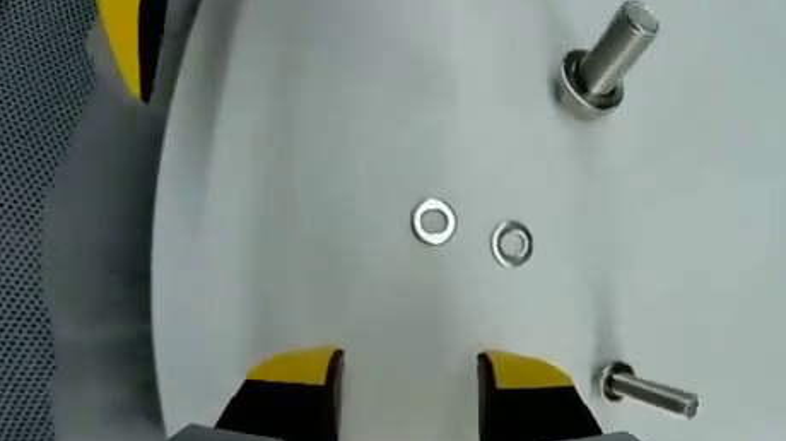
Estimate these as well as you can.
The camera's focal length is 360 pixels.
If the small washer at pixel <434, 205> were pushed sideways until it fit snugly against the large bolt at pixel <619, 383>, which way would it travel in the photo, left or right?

right

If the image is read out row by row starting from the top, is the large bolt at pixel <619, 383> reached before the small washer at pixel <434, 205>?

no

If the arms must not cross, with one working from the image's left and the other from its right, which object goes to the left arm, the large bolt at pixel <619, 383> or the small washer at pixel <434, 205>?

the small washer

